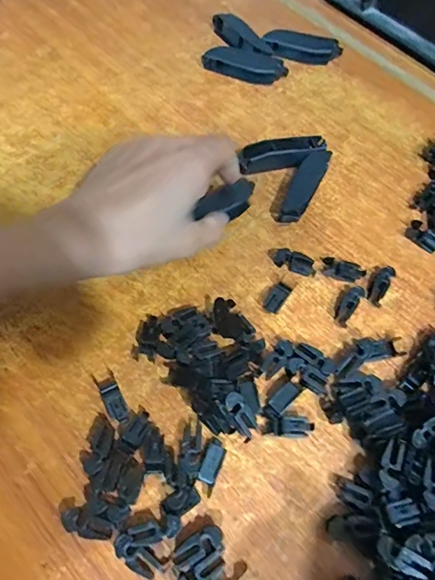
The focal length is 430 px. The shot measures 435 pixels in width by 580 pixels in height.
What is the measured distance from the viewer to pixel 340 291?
0.991 feet

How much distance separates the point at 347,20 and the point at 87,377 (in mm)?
437

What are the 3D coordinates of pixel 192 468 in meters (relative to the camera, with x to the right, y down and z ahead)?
(-0.013, 0.096, 0.234)

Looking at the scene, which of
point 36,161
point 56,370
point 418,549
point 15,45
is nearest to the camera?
point 418,549

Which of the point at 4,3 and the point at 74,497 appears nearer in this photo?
the point at 74,497

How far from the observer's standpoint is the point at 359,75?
40.8 cm

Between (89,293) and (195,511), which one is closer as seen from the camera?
(195,511)

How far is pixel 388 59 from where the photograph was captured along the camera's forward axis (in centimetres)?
42.6

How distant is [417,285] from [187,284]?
0.533 ft

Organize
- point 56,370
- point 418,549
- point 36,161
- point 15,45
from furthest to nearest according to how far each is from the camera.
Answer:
1. point 15,45
2. point 36,161
3. point 56,370
4. point 418,549

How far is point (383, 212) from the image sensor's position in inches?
13.29

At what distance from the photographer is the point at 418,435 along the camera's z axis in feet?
0.778

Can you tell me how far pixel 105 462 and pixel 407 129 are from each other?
35.6 centimetres

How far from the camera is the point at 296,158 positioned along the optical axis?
34.1 centimetres

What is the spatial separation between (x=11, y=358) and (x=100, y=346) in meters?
0.053

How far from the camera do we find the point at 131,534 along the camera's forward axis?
22.0 cm

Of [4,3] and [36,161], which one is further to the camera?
[4,3]

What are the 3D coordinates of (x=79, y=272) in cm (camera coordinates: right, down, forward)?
(-6.9, -0.9, 21.8)

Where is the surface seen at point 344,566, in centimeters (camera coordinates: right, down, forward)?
(6.6, 14.4, 22.6)

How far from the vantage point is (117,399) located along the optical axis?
25.4 centimetres

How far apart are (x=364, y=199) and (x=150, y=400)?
0.731 ft

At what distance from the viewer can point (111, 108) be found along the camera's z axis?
14.41 inches

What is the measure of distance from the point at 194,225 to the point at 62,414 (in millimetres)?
134
